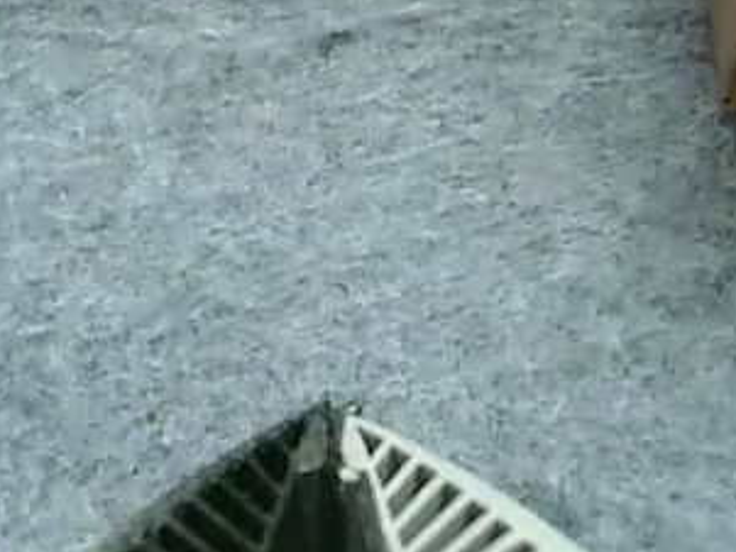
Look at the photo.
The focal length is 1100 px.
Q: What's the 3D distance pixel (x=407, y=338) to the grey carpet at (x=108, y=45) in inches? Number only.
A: 3.5
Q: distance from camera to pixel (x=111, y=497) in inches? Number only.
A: 7.3
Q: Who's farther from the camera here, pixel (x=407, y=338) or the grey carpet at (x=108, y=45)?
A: grey carpet at (x=108, y=45)
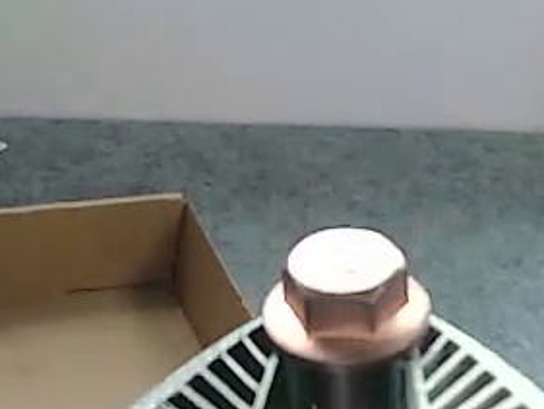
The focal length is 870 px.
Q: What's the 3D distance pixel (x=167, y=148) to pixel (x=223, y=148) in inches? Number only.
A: 1.4
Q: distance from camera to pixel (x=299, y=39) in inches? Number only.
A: 21.4
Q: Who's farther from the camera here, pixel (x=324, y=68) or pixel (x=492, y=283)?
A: pixel (x=324, y=68)
